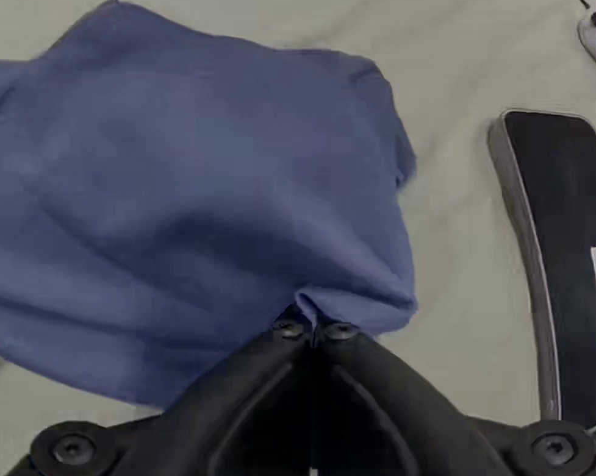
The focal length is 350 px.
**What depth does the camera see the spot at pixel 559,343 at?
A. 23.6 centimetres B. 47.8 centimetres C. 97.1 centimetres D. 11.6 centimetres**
D.

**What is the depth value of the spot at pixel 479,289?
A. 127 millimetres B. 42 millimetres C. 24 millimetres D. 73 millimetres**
A.

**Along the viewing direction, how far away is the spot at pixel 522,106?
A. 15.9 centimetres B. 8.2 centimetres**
A.

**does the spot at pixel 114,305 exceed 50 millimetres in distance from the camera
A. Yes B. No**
A.

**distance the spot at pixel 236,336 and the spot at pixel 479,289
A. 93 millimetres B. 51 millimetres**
A.

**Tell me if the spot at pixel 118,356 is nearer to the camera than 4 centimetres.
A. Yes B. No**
B.

